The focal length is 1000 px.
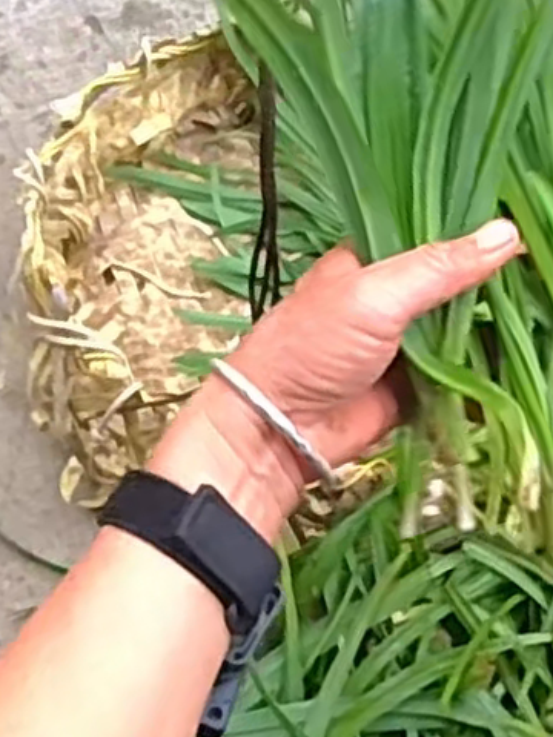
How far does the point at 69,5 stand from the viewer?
0.95 meters

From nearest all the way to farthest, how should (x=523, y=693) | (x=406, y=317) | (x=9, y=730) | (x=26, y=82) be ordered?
(x=9, y=730) → (x=406, y=317) → (x=523, y=693) → (x=26, y=82)

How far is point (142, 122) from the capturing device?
0.83 metres

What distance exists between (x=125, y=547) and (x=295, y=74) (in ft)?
0.57

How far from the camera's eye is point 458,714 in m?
0.64

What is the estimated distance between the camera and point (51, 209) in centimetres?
76.3

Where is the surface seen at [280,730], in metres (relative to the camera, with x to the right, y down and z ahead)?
(0.003, 0.228, 0.658)

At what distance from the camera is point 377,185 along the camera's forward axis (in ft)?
1.17

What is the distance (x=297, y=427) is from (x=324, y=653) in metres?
0.36

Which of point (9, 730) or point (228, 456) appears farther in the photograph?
point (228, 456)

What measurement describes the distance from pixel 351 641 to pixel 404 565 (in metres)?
0.06

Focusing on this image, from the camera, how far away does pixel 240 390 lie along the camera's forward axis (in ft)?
1.15

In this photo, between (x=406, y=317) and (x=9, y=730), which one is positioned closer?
(x=9, y=730)

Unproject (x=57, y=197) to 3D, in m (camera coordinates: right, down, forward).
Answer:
(-0.169, -0.133, 0.767)

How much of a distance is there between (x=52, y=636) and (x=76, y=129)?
550 mm

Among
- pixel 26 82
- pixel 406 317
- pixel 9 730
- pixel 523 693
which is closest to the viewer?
pixel 9 730

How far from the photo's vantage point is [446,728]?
0.65m

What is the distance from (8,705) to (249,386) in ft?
0.41

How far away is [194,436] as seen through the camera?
34.6 centimetres

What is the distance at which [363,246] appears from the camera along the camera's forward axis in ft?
1.18

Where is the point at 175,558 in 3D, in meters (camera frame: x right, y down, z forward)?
(-0.032, 0.059, 0.324)

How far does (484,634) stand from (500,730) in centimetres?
5.7
